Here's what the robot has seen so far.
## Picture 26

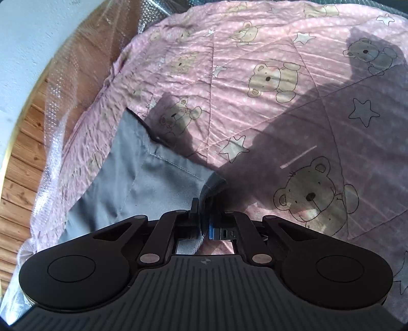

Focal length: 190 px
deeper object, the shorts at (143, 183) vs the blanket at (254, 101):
The shorts
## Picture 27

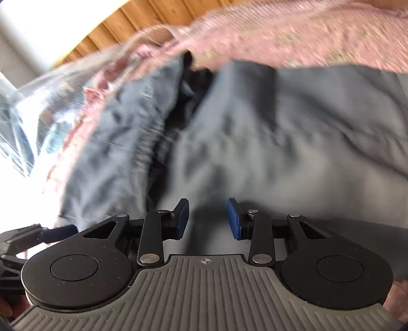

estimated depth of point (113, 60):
19.1 inches
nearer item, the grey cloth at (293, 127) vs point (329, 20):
The grey cloth at (293, 127)
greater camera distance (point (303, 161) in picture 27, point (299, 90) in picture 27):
Point (299, 90) in picture 27
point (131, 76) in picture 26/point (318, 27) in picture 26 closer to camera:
Point (318, 27) in picture 26
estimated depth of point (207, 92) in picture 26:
8.1 inches
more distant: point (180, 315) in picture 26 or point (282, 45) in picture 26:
Point (282, 45) in picture 26
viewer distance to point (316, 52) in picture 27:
8.3 inches
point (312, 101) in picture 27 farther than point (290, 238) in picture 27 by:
3.7 inches
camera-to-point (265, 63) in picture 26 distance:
6.9 inches
